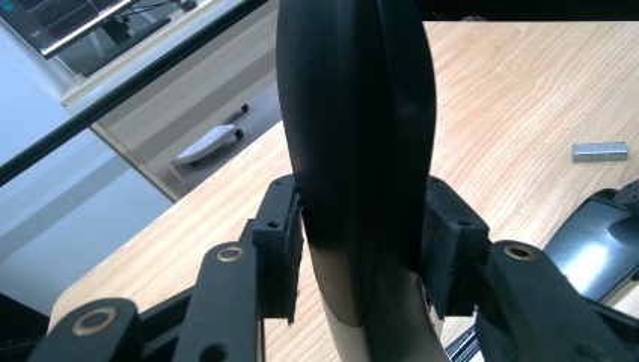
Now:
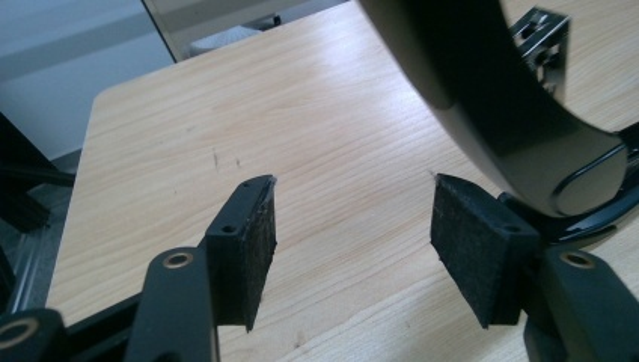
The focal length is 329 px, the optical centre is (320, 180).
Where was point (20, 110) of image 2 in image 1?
[25, 279]
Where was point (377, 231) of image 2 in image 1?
out of view
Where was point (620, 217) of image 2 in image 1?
out of view
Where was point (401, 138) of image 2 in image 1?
[310, 321]
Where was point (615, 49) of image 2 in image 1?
[495, 156]
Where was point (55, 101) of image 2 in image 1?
[55, 260]
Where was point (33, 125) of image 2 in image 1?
[41, 288]
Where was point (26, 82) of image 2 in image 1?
[25, 252]
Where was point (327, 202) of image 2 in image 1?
out of view
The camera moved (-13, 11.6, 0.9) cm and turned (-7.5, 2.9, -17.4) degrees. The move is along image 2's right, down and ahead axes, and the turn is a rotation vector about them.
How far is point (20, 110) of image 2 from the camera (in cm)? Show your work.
In image 1: (25, 279)
Lens distortion: small
Corrected for the turn = (25, 279) rotated by (7.5, -2.9, 17.4) degrees = (-13, 141)
Shift in x = -13 - 20 = -33 px
Pixels from centre = -13 - 320 = -333 px
Depth = (focal length * move right - pixels from centre * move ahead) / shift = (329 * (-13) - (-333) * 0.9) / (-33) = (-4277 - (-299.7)) / (-33) = -3977.3 / (-33) = 120.5 cm
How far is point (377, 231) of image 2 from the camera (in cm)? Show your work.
In image 1: out of view, so can't triangulate
Estimated depth: about 23.4 cm
